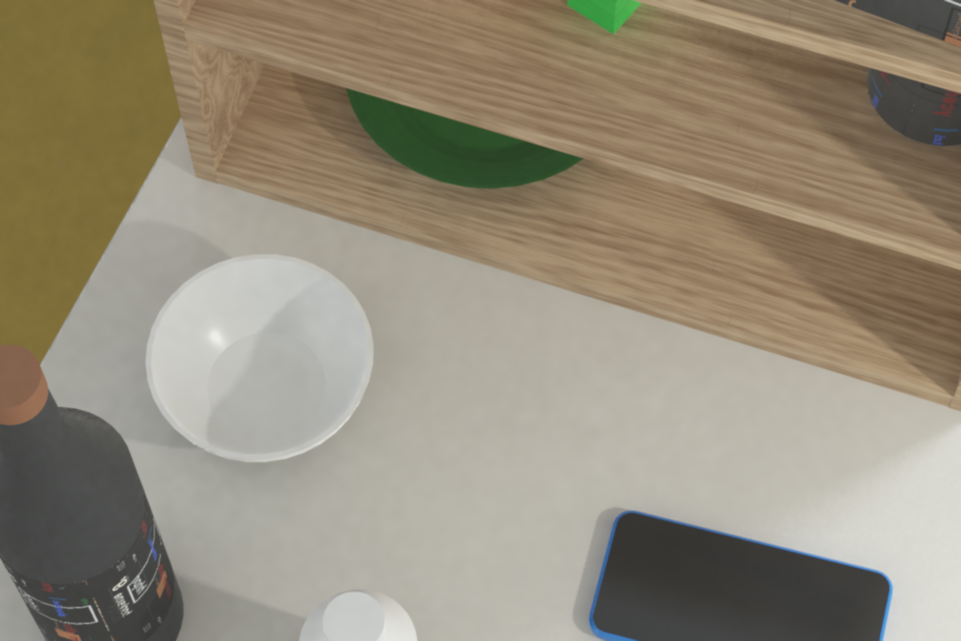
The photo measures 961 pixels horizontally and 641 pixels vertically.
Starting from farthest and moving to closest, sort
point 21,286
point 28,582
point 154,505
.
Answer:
point 21,286 > point 154,505 > point 28,582

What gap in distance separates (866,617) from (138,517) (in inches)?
15.65

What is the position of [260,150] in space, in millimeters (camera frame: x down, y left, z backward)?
(-100, 130, -1357)

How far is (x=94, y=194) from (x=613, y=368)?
0.942m

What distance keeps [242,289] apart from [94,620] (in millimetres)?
239

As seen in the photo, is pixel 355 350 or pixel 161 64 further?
pixel 161 64

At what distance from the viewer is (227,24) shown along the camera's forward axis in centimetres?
121.5

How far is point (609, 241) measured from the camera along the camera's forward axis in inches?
52.27

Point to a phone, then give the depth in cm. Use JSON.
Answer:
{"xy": [728, 588], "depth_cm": 123.9}

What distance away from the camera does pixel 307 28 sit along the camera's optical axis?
121.3cm

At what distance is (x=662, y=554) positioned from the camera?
124.8 cm

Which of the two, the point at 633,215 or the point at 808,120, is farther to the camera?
the point at 633,215

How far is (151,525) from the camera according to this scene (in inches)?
44.47

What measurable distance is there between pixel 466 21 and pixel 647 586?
317 mm

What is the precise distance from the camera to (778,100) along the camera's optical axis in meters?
1.191

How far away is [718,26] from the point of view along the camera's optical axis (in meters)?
1.212

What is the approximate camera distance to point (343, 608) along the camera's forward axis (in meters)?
1.117

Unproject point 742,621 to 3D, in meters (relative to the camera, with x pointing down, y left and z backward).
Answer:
(0.160, -0.140, -1.230)
